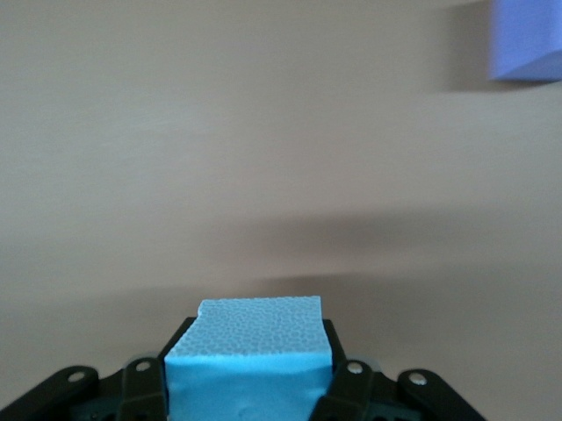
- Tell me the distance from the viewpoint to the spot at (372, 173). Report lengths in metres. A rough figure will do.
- 0.26 m
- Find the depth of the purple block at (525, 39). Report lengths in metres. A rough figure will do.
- 0.23 m
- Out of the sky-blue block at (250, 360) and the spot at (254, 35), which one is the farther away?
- the spot at (254, 35)
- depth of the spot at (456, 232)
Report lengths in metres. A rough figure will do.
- 0.27 m
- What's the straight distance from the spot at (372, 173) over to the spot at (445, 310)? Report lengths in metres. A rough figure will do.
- 0.13 m
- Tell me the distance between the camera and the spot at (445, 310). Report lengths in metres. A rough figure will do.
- 0.27 m
